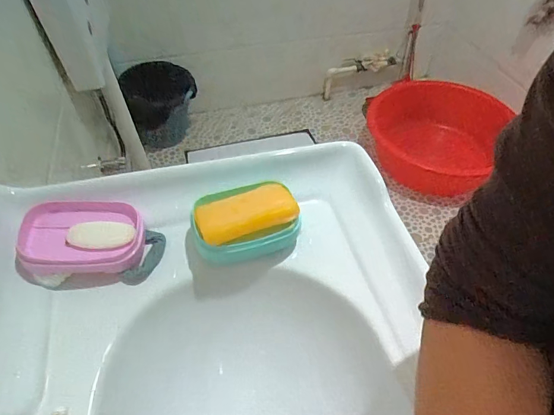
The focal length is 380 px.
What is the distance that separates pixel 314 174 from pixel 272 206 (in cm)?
10.9

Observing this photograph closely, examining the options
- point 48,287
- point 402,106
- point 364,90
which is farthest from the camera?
point 364,90

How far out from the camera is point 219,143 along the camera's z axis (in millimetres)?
1541

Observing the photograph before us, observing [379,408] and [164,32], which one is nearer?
[379,408]

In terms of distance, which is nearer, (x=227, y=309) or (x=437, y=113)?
(x=227, y=309)

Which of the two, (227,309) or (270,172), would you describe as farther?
(270,172)

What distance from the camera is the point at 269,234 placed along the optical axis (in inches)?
16.14

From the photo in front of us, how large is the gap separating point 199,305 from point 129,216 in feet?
0.42

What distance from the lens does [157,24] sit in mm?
1289

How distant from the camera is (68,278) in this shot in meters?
0.39

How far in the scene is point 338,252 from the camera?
45.0cm

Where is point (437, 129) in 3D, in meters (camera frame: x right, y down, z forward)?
(0.664, -0.323, 1.579)

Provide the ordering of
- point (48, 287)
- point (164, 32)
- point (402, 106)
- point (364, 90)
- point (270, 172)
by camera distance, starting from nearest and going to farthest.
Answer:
point (48, 287)
point (270, 172)
point (164, 32)
point (402, 106)
point (364, 90)

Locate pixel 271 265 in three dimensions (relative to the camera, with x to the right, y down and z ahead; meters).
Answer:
(-0.006, 0.066, 0.435)

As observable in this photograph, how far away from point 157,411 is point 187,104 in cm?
123.6

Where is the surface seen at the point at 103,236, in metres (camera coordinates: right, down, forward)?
(-0.188, 0.031, 0.413)

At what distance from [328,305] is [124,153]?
0.97 m

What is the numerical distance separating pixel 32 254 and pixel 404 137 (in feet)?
4.68

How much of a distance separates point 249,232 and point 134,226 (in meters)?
0.14

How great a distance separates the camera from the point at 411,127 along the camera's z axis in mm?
1546

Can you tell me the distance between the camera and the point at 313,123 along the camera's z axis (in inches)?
64.83

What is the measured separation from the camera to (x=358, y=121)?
1.70 m

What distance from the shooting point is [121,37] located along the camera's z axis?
1287 millimetres
